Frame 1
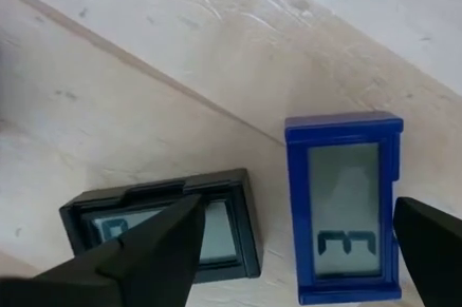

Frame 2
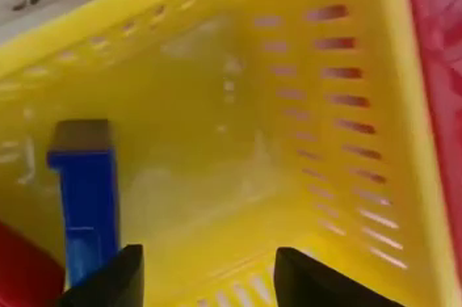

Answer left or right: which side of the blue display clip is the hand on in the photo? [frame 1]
Left
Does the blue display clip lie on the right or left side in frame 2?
Left
